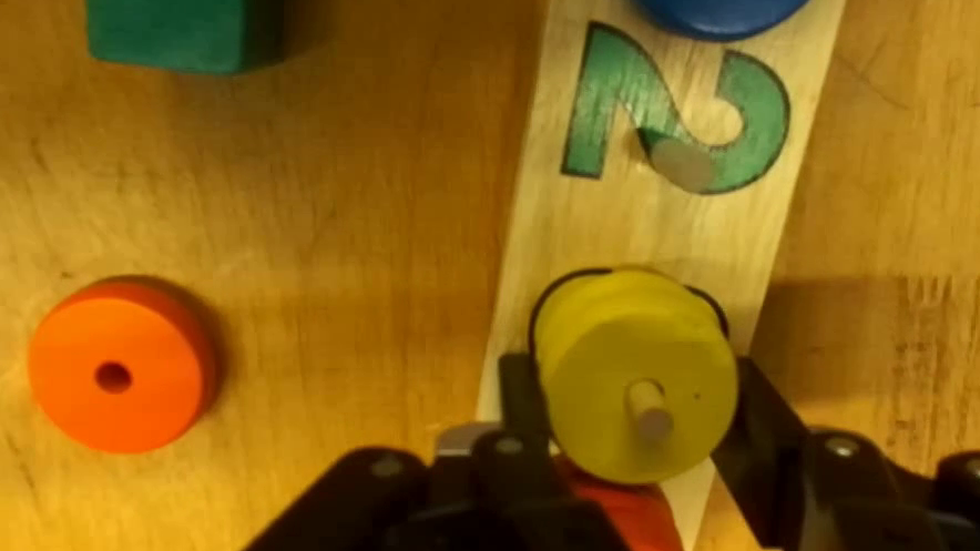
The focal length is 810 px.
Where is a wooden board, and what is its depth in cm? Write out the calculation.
Position in the image: (629, 77)
Endpoints: (526, 132), (795, 180)
Span in pixels = √((795 − 526)² + (180 − 132)²) = 273 px
Real span ≈ 5.3 cm
Depth = focal length × real span / span in pixels = 810 × 5.3 / 273 = 15.7 cm
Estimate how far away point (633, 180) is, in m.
0.155
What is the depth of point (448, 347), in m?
0.178
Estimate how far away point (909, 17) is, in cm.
15.9
